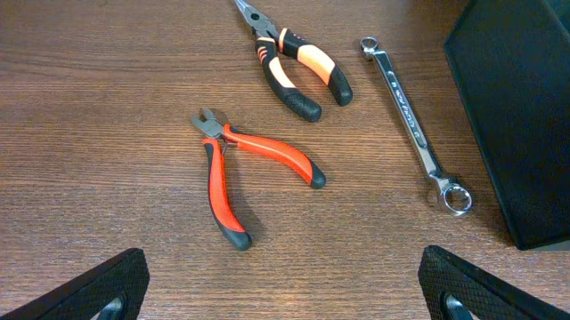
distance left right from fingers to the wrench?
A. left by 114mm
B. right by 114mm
B
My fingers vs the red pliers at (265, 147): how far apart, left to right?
left by 13mm
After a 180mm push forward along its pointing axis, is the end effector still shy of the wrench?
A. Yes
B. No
B
